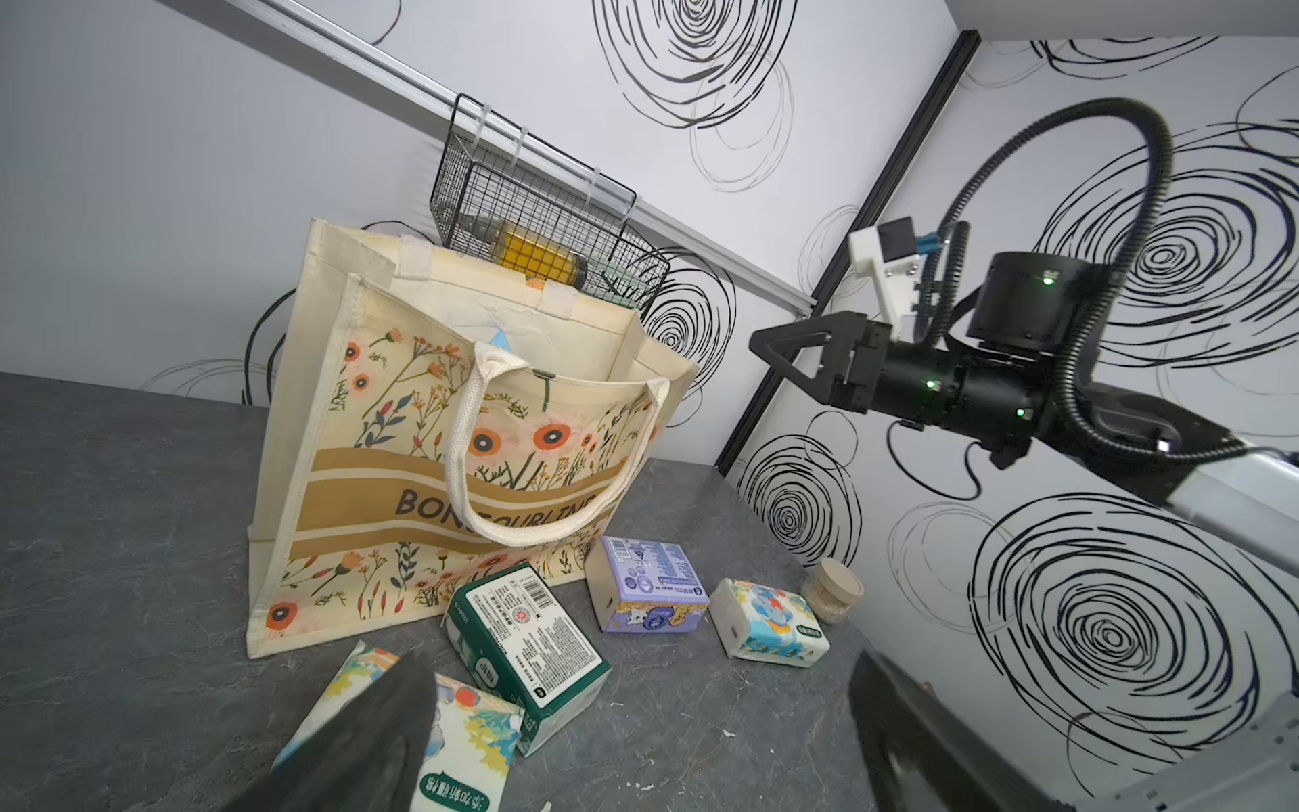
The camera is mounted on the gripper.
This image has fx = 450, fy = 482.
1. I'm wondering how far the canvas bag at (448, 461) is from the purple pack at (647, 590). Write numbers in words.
Three hundred eighteen millimetres
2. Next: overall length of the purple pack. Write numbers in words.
One hundred forty-six millimetres
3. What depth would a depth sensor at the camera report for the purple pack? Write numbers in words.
Five hundred forty-one millimetres
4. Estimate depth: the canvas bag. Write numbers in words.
Three hundred seven millimetres
